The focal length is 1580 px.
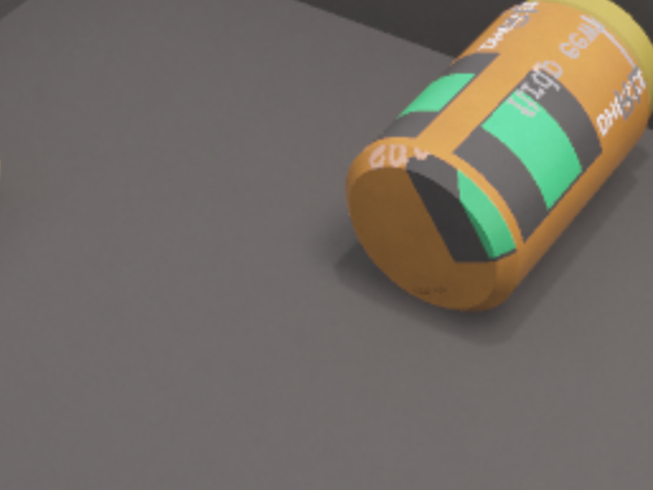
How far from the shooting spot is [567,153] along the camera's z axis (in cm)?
60.6

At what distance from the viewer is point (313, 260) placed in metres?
0.661

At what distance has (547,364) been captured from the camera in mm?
609

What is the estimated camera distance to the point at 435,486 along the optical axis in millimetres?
571
